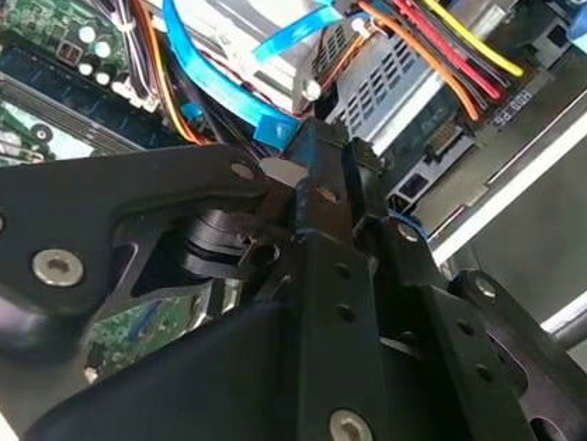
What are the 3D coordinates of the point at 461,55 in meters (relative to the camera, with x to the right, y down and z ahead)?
(0.042, -0.042, 0.138)

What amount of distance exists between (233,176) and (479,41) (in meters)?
0.07

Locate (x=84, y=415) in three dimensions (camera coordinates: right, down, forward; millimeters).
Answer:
(-22, 21, 61)

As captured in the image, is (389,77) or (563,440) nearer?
(563,440)

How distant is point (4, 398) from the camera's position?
65mm

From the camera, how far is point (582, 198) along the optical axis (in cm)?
21.7

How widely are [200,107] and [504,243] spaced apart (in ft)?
0.48

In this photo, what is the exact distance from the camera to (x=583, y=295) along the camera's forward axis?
0.565 feet

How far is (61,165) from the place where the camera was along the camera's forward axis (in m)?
0.09

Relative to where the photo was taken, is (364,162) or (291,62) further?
(291,62)

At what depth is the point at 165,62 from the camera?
0.23m

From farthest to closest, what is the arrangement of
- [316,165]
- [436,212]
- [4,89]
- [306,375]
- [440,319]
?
[4,89] > [436,212] > [316,165] > [440,319] > [306,375]

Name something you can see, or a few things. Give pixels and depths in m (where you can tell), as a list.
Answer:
- blue flat data cable [295, 33]
- drive [409, 89]: 0.159 m

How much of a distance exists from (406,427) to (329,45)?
0.615ft

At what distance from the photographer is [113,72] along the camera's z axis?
0.28 meters

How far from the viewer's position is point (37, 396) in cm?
6.7

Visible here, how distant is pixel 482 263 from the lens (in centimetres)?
25.6

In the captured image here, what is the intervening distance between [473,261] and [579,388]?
163 millimetres
